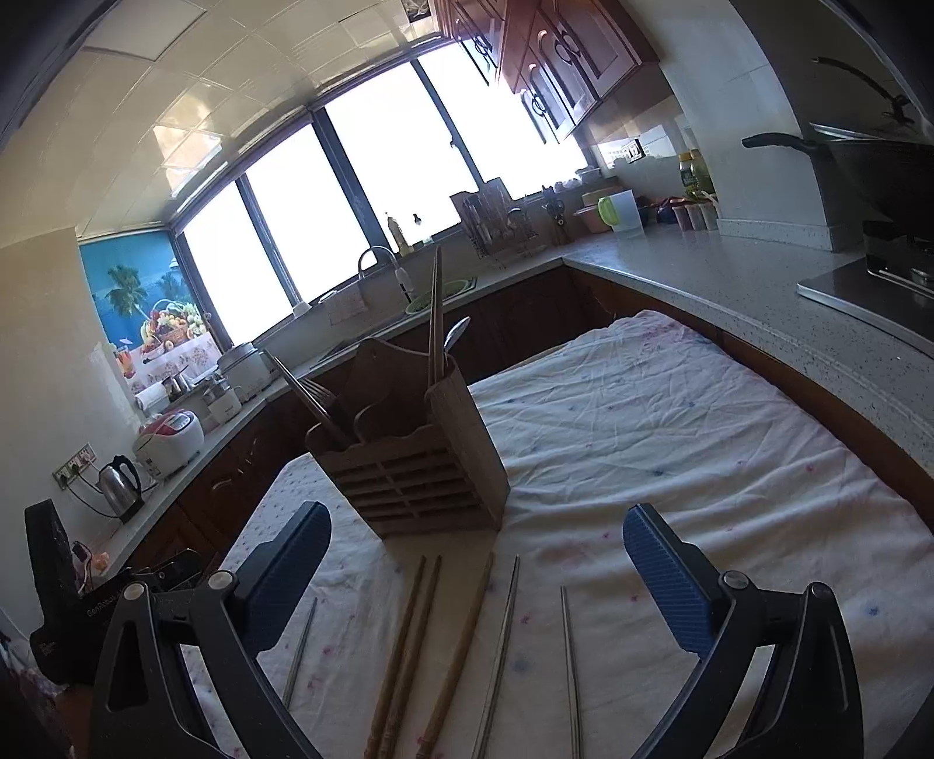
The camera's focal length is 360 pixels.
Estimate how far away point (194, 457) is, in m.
1.111
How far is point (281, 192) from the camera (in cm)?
173.8
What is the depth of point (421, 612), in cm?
24.6
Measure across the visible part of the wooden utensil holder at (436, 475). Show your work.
Physical size ≈ 18.5 cm
Edges: (357, 352), (439, 530)
Apparent size = √((439 − 357)² + (530 − 352)²) = 196 px
